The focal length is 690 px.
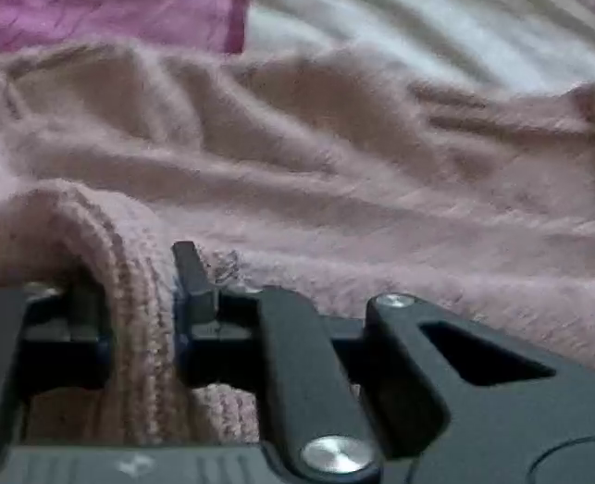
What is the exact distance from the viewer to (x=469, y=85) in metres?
0.348

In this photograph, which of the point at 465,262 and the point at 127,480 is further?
the point at 465,262

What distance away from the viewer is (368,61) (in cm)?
30.1

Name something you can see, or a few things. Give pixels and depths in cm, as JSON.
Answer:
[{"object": "small dusty-pink knitted sweater", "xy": [311, 167], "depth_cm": 26.8}]

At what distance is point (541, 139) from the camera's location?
13.54 inches

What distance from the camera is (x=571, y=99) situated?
37.2 centimetres

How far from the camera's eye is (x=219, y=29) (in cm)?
30.6

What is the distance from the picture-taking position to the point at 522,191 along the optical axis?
316mm

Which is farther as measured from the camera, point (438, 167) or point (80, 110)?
point (438, 167)

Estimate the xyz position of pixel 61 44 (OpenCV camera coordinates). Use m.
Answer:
(-0.092, -0.076, 0.249)

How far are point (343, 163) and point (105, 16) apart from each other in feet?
0.405

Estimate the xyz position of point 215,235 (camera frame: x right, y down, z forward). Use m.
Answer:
(-0.027, -0.002, 0.226)

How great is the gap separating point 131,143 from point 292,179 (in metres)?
0.060

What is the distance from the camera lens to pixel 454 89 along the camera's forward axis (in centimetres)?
33.0

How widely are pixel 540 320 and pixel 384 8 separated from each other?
0.212 m

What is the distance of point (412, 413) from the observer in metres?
0.084

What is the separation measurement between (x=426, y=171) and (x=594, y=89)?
0.494 feet

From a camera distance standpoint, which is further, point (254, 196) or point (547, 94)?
point (547, 94)
